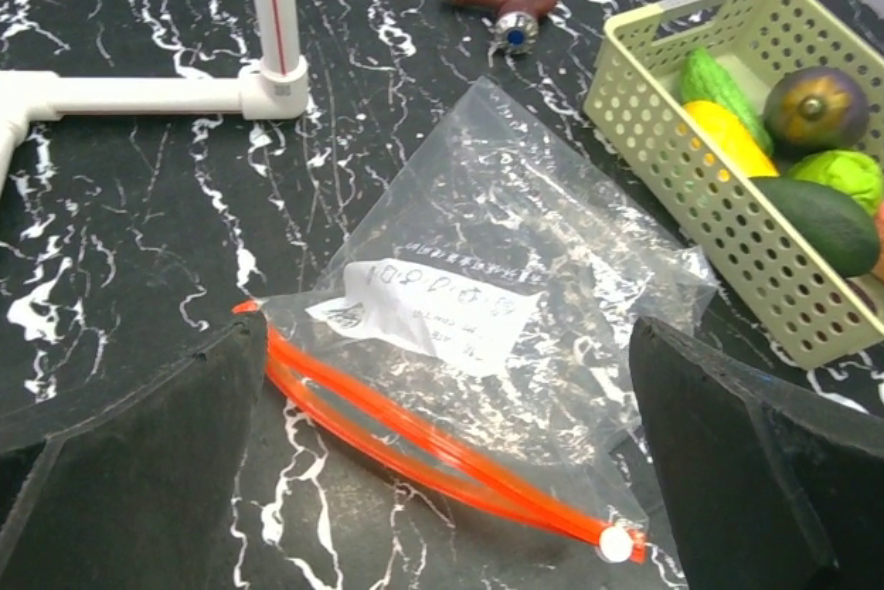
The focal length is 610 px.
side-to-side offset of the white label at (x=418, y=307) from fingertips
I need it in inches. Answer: Left by 0.6 inches.
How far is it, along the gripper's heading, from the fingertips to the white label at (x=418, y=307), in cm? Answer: 9.7 centimeters.
